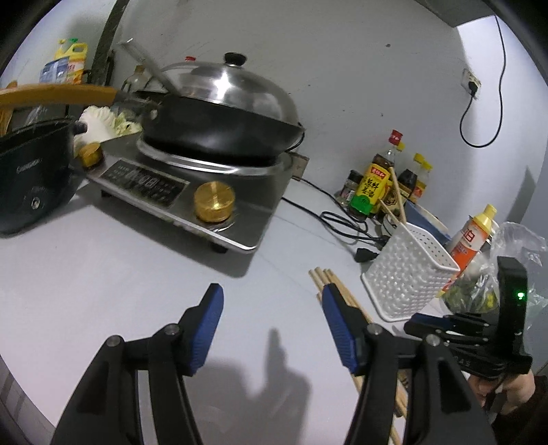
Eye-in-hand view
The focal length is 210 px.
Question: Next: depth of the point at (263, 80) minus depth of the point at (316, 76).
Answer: Roughly -19.6 cm

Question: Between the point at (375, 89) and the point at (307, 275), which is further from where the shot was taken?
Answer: The point at (375, 89)

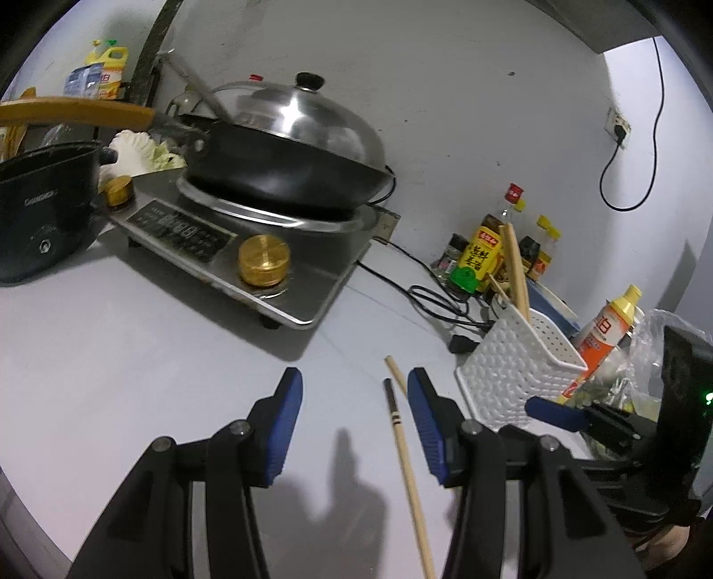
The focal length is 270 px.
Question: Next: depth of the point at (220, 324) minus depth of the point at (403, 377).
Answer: Roughly -3.7 cm

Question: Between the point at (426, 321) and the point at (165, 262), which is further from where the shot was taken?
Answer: The point at (426, 321)

